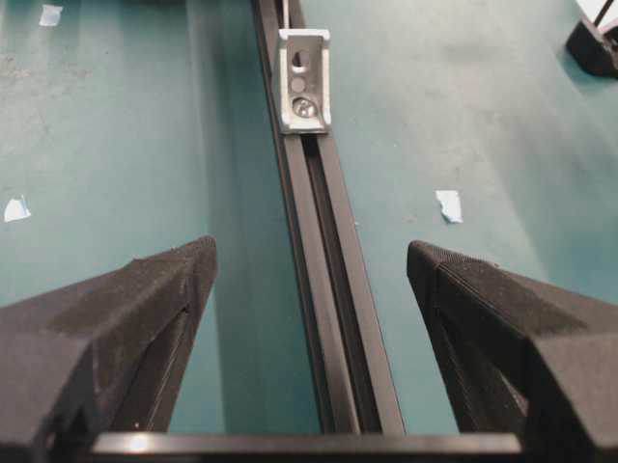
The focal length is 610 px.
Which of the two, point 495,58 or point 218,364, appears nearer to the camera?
point 218,364

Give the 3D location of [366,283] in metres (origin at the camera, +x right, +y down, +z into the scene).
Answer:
(0.021, 0.018, 0.198)

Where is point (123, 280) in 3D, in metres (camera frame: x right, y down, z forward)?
(-0.036, 0.011, 0.126)

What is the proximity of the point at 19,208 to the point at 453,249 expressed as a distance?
176mm

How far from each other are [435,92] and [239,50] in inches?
4.11

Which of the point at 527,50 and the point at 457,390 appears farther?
the point at 527,50

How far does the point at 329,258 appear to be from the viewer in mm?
205

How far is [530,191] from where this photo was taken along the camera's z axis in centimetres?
28.6

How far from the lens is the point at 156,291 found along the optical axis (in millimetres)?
121

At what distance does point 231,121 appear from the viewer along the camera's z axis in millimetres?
284

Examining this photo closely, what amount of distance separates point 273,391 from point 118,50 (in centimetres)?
18.9

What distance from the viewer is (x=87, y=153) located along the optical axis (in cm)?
26.0

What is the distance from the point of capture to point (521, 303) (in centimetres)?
10.6

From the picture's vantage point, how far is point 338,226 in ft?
0.69

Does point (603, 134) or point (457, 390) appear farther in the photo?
point (603, 134)

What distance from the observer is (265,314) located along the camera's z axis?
0.741 ft

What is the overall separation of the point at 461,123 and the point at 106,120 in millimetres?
171

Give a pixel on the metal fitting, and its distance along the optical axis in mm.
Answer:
(306, 81), 241 mm
